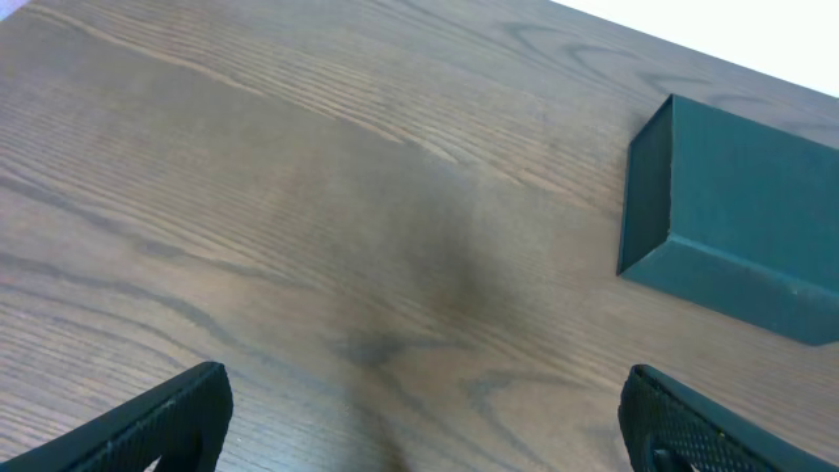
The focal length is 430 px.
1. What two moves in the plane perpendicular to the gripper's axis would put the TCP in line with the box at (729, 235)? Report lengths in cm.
right 25.0, down 7.9
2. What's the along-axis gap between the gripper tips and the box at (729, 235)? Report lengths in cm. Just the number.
24.1
